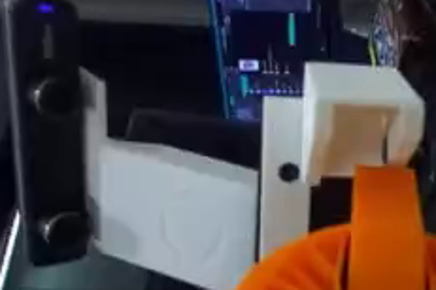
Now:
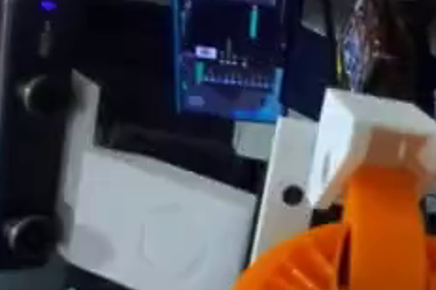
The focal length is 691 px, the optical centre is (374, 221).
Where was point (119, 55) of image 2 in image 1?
[171, 81]
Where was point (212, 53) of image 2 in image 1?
[254, 65]
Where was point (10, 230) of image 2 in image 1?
[44, 227]
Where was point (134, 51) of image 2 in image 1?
[185, 75]
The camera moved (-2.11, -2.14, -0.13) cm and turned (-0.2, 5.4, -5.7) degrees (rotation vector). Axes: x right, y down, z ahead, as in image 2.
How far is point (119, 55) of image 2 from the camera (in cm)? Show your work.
Same point in image 1: (171, 81)
Lens distortion: small
Corrected for the turn = (171, 81) rotated by (0.2, -5.4, 5.7) degrees = (114, 51)
Shift in x = 114 − 119 = -5 px, too small to triangulate
Estimated depth ≈ 320.0 cm
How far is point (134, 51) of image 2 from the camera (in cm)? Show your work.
Same point in image 1: (185, 75)
Lens distortion: small
Corrected for the turn = (185, 75) rotated by (0.2, -5.4, 5.7) degrees = (129, 46)
Shift in x = 129 − 134 = -5 px, too small to triangulate
Estimated depth ≈ 320.0 cm
